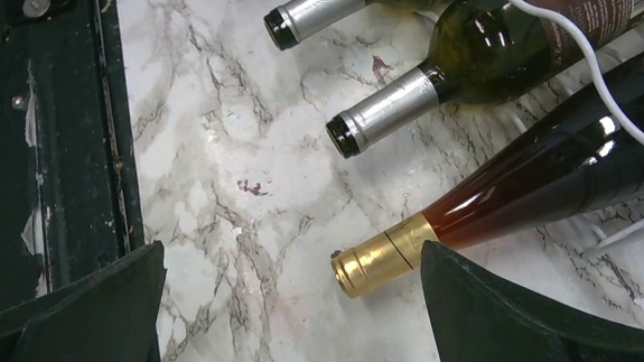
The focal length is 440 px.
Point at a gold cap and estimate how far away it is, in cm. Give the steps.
Pixel: (385, 257)
Edges: (339, 281), (434, 231)
Size in the image = √((434 − 339)² + (281 − 231)²) = 107 px
True size ≈ 6.2 cm
Distance from the camera = focal length × true size / size in the image = 440 × 6.2 / 107 = 25.5 cm
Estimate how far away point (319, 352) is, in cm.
28.9
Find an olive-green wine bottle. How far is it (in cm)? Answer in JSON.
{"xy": [492, 52], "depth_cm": 25.7}
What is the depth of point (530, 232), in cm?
28.7
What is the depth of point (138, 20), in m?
0.398
